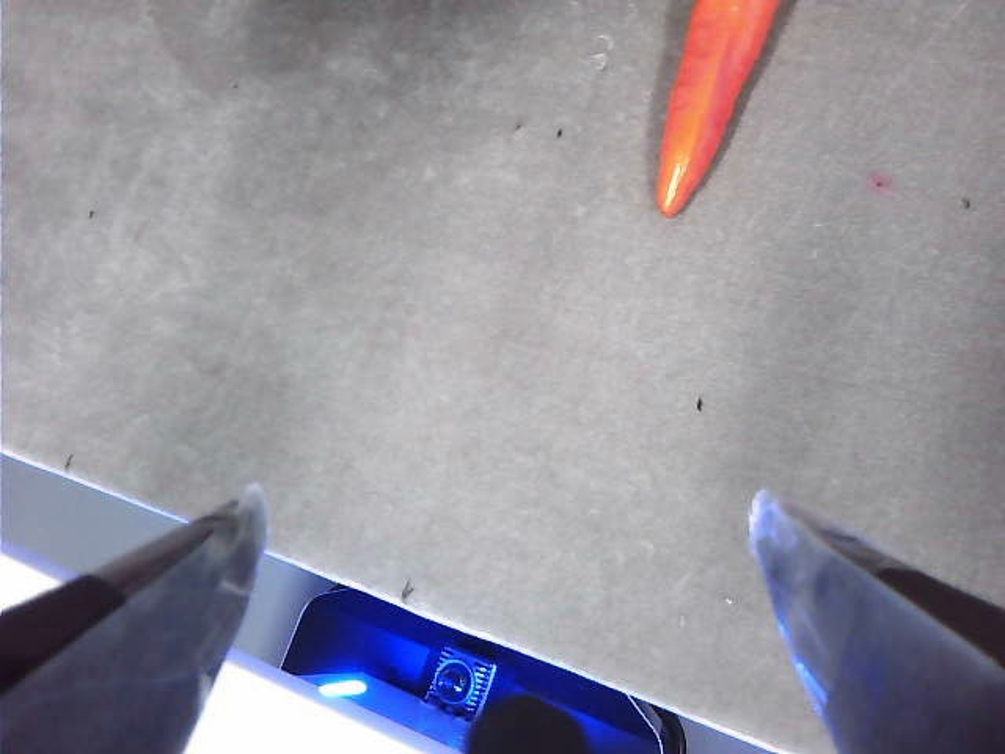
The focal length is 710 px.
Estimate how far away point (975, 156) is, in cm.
32.4
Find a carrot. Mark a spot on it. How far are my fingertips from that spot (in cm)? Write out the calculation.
Where the fingertips would meet: at (514, 511), depth ≈ 13.4 cm
Carrot: at (727, 32), depth ≈ 33.6 cm
Forward = object depth - fingertip depth = 33.6 - 13.4 = 20.2 cm
Right of the fingertips ≈ 10.1 cm
Down from the fingertips ≈ -18.8 cm
Straight-line distance = sqrt(forward^2 + right^2 + down^2) = sqrt(20.2^2 + 10.1^2 + (-18.8)^2) = 29.4 cm
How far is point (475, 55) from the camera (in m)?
0.404
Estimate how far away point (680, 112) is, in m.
0.340
